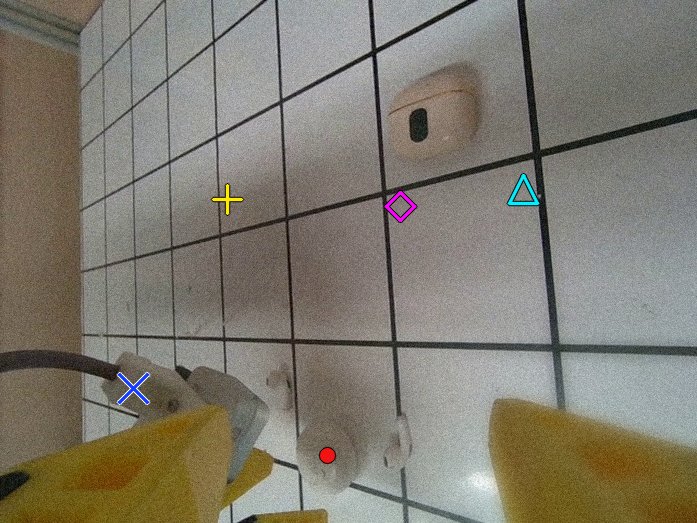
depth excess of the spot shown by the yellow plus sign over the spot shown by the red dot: 12.0 cm
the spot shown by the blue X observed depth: 19.4 cm
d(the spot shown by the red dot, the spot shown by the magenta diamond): 17.6 cm
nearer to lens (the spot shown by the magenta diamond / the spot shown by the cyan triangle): The spot shown by the cyan triangle
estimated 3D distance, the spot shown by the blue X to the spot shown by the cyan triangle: 21.6 cm
